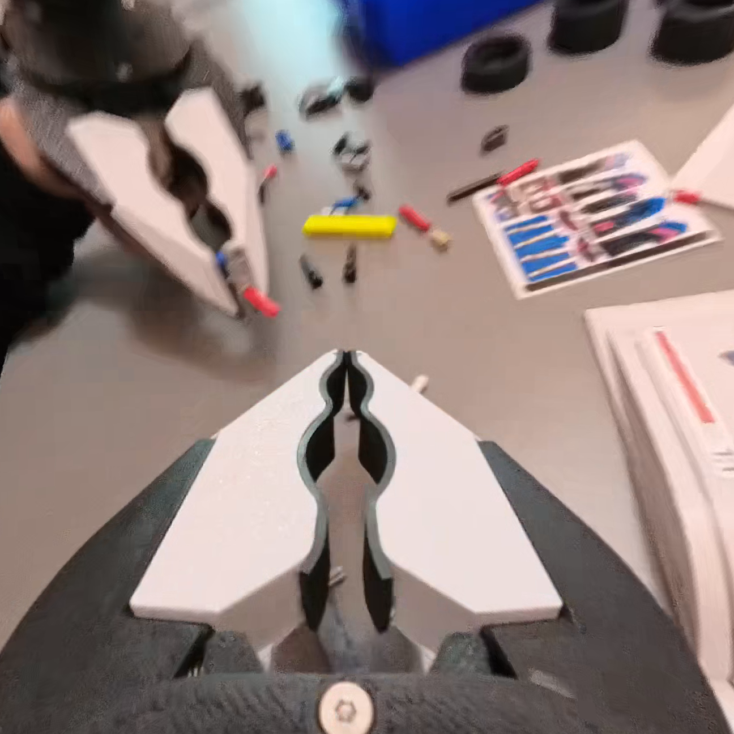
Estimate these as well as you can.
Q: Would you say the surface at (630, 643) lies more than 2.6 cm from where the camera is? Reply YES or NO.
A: YES
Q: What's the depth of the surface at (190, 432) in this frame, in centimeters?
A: 22.2 cm
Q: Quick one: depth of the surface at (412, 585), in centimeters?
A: 6.6 cm
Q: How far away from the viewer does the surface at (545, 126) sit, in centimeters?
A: 27.8 cm
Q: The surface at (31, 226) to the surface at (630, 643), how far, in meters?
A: 0.335 m
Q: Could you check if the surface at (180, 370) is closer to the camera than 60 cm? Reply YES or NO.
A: YES
